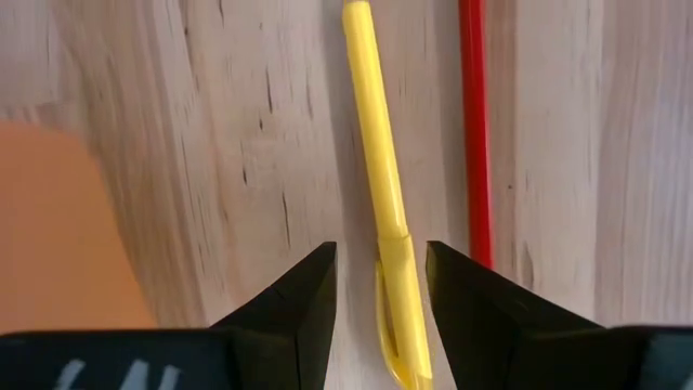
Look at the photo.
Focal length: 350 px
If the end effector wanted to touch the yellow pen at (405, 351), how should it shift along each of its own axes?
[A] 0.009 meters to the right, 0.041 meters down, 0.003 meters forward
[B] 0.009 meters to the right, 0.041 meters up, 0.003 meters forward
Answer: A
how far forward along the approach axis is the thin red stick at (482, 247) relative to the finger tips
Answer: 0.014 meters.
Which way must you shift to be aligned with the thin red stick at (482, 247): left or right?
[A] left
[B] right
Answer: B
